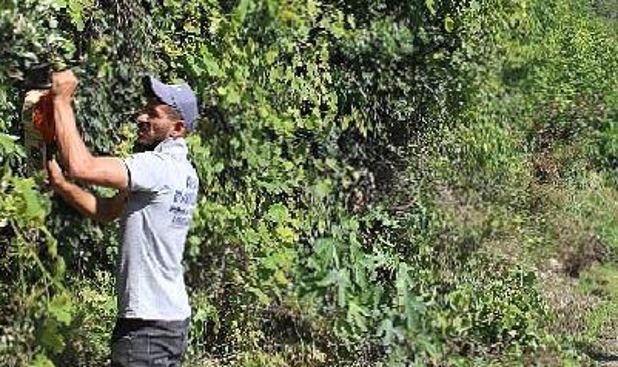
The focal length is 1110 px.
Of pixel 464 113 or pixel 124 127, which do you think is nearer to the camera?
pixel 124 127

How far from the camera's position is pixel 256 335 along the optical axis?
20.3 feet

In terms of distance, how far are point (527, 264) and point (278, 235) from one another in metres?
6.43

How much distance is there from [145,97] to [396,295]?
256cm

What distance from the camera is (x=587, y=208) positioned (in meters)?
18.9

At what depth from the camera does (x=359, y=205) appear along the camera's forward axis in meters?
8.22

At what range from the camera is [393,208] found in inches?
346

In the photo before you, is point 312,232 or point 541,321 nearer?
point 312,232

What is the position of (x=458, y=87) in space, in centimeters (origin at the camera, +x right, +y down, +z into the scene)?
(127, -82, 936)

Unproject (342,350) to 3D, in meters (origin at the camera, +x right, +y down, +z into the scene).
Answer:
(0.20, 1.01, 6.66)

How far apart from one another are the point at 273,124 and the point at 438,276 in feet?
11.7

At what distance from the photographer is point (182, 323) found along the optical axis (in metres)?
4.15

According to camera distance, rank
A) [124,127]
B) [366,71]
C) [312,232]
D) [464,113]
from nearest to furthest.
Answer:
[124,127], [312,232], [366,71], [464,113]

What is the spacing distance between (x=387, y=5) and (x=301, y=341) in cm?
299

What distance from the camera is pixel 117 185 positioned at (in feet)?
12.6

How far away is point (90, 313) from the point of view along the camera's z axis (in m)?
5.22

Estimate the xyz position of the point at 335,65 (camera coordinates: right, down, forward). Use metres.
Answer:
(0.19, -0.84, 7.82)

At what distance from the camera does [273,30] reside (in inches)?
220

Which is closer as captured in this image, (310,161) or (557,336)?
(310,161)

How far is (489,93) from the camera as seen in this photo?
10404 millimetres

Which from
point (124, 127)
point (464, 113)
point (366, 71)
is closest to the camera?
point (124, 127)

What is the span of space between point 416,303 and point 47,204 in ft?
10.8

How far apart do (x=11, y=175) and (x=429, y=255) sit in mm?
5447
